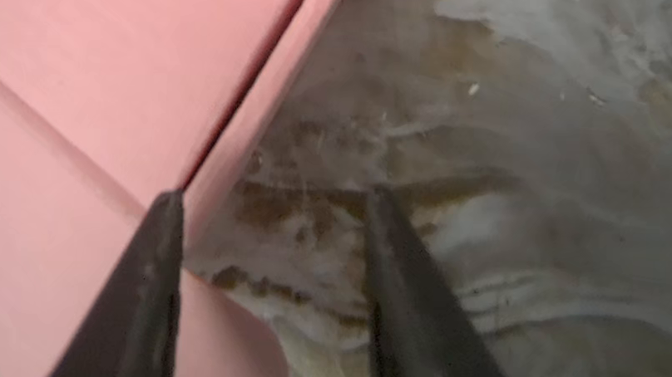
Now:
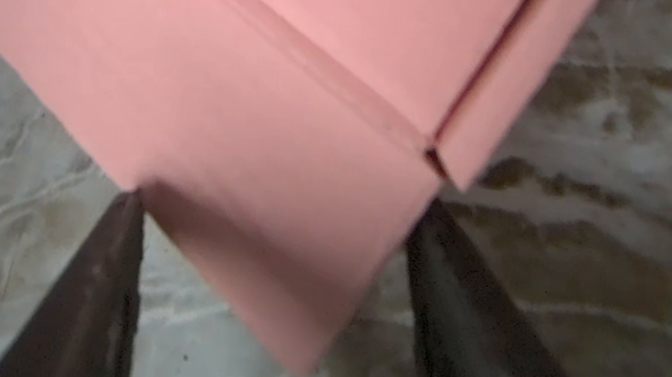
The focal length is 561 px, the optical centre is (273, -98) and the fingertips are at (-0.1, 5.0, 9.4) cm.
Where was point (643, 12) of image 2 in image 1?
[328, 145]
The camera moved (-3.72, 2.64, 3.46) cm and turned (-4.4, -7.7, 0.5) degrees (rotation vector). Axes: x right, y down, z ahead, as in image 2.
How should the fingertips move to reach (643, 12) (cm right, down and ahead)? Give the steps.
In image 1: (328, 145)
Lens distortion: small
Without the rotation = (328, 145) rotated by (4.4, 7.7, -0.5) degrees = (405, 99)
Shift in x = 405 - 643 = -238 px
Pixels from centre = 405 - 273 = 132 px
Depth = (focal length * move right - pixels from centre * move ahead) / shift = (561 * (-3.72) - 132 * 3.46) / (-238) = (-2086.92 - 456.72) / (-238) = -2543.64 / (-238) = 10.7 cm
Right of the camera = (x - centre x) * depth / focal length = (643 - 273) * 10.7 / 561 = 7.1 cm
Down from the camera = (y - centre y) * depth / focal length = (12 - (-98)) * 10.7 / 561 = 2.1 cm
Offset = (right, down, depth) - fingertips = (7.1, 2.1, 10.7) - (-0.1, 5.0, 9.4) = (7.2, -2.9, 1.3) cm
Between the fingers? no
